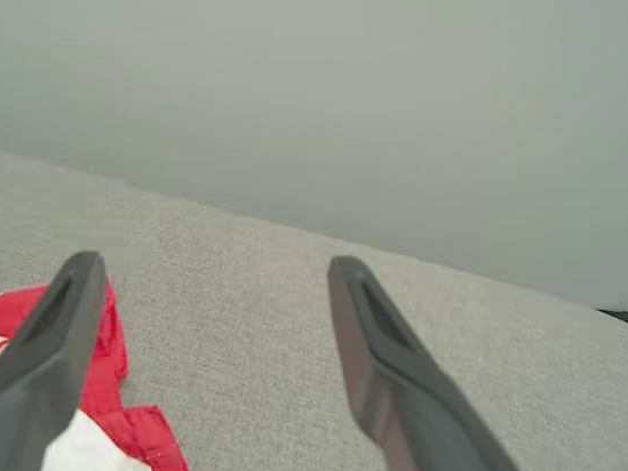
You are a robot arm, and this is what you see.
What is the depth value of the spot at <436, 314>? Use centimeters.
41.8 centimeters.
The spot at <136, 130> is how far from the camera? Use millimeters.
660 millimeters.
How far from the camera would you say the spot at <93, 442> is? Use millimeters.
230 millimeters.
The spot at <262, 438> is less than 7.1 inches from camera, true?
No.
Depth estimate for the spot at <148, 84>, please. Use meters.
0.621 meters.
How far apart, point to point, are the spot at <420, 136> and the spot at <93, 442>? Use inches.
19.2 inches.
